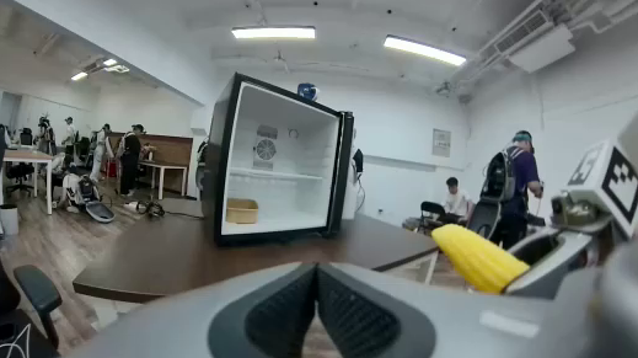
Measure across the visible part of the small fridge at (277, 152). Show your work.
True span: about 48.2 cm
Edge pixels: (268, 240), (285, 90)
Span in pixels = sqrt((285 - 268)^2 + (240 - 90)^2) = 151 px
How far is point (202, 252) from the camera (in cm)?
43.5
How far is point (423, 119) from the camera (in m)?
3.632
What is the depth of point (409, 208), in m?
3.677
